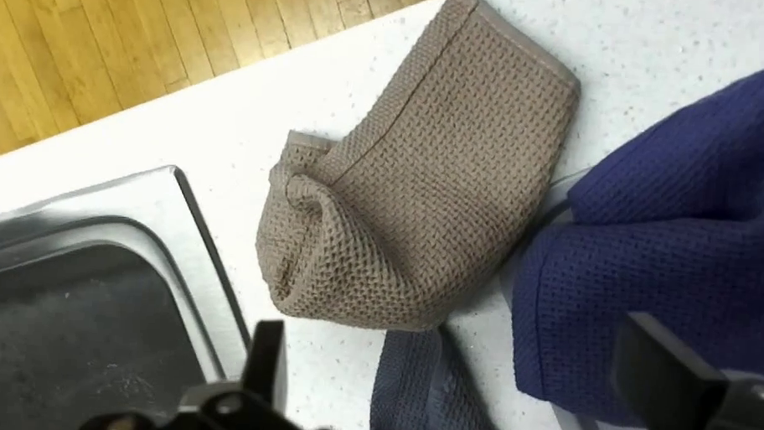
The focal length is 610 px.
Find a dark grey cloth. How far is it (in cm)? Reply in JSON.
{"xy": [426, 405], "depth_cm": 39.9}
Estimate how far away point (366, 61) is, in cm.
36.2
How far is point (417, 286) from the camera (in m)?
0.314
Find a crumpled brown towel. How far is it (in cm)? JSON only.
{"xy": [440, 179], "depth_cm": 34.7}
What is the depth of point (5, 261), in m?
0.477
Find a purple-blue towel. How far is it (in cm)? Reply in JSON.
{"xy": [707, 228], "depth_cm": 27.1}
